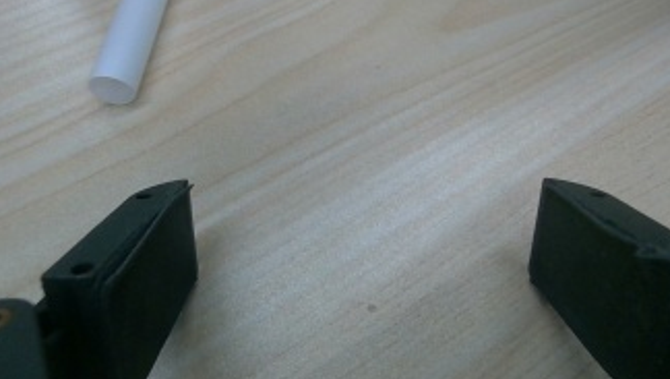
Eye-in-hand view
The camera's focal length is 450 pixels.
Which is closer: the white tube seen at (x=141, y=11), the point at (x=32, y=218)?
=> the point at (x=32, y=218)
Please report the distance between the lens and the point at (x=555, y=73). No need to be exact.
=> 0.13 m
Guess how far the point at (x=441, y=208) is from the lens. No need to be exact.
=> 0.11 m
